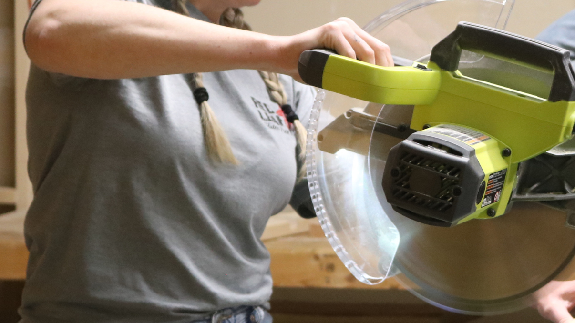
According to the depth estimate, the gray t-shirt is 1.9m from the camera.
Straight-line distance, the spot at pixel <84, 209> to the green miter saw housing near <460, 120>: 0.5m.
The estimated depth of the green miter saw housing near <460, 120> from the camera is 1.6m.
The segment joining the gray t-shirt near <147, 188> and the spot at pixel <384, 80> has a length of 0.4m.
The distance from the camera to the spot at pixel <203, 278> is 1.9m.
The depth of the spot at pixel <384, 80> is 1.6m.
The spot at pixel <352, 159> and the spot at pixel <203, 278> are 0.3m apart.
